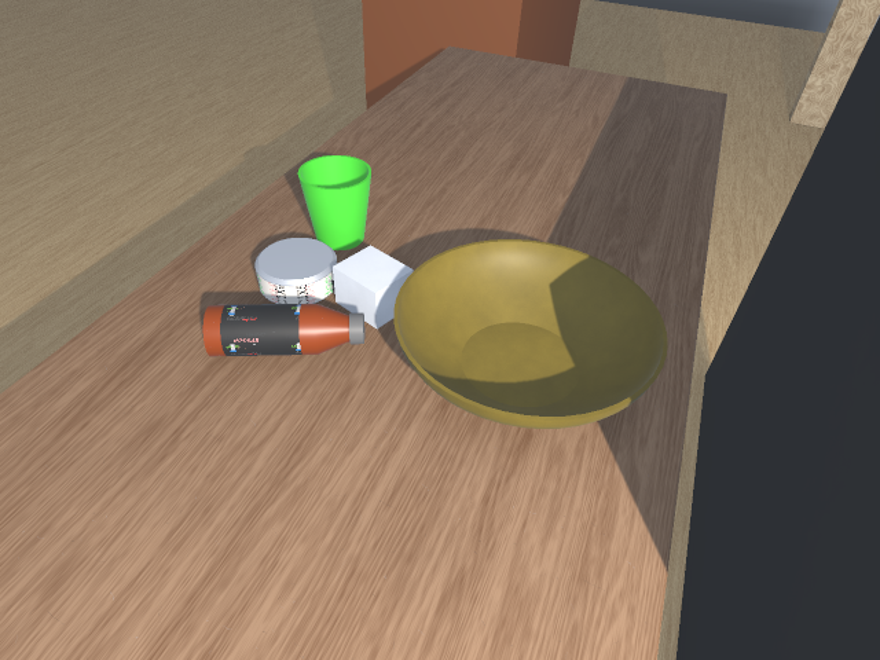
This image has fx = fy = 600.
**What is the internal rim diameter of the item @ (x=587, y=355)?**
About 233 millimetres.

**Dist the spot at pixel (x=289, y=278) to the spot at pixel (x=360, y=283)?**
About 78 millimetres.

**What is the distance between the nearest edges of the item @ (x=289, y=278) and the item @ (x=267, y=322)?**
About 34 millimetres.

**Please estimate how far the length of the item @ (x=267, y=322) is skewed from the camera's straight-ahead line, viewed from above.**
About 84°.

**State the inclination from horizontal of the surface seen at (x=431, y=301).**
About 45°.

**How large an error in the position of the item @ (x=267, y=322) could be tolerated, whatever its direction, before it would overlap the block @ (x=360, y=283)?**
About 15 millimetres.

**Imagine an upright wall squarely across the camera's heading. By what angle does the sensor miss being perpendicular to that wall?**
About 48°.

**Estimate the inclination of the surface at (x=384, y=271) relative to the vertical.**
About 90°.

